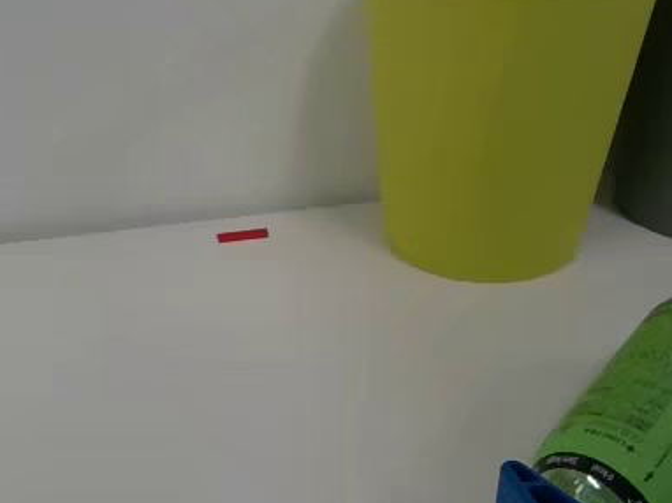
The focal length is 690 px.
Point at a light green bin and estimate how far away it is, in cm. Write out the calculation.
Position in the image: (504, 132)
Opposite edges: (374, 114), (625, 95)
Size in pixels = √((625 − 374)² + (114 − 95)²) = 252 px
Actual size ≈ 17.0 cm
Depth = focal length × actual size / size in pixels = 690 × 17.0 / 252 = 46.5 cm
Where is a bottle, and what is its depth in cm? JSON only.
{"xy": [628, 421], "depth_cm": 30.5}
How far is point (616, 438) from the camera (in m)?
0.297
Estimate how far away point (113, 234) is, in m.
0.654
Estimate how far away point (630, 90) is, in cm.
55.6
